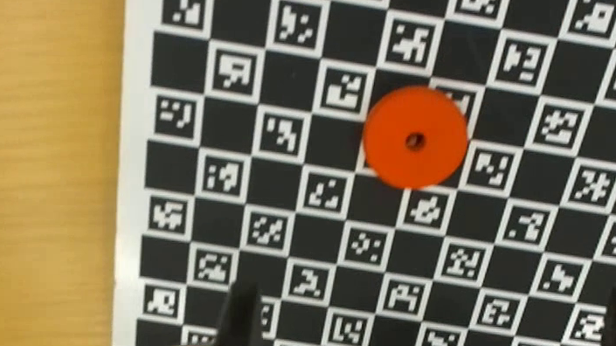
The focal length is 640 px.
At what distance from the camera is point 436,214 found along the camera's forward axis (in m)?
0.251

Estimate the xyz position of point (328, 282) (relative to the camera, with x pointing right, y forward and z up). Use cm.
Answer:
(0.9, 26.3, -4.6)

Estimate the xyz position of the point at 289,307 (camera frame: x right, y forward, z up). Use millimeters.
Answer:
(-8, 268, -57)

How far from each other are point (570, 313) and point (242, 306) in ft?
0.580

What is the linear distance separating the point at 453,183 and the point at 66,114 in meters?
0.154

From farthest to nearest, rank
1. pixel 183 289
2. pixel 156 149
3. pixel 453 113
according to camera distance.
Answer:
pixel 183 289
pixel 156 149
pixel 453 113

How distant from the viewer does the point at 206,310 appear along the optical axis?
0.271m

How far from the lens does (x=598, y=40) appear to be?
0.225 metres

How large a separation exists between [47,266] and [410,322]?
15.8 cm

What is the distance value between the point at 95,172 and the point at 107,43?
0.052 m

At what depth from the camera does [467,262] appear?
25.6cm

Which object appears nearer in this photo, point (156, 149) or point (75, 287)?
point (156, 149)

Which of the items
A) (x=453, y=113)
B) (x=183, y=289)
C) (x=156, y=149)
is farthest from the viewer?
(x=183, y=289)

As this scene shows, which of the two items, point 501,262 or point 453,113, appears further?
point 501,262

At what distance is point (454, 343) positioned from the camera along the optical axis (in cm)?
27.0

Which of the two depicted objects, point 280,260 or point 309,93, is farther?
point 280,260

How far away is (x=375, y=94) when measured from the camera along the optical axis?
0.236m

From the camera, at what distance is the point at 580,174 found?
242 mm

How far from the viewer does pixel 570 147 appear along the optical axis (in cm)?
23.8

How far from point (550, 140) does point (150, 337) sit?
7.23 inches

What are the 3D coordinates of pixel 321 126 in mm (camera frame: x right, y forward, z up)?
(5, 241, 17)

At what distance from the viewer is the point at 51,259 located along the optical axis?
0.902 ft

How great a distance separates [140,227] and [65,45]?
76 mm
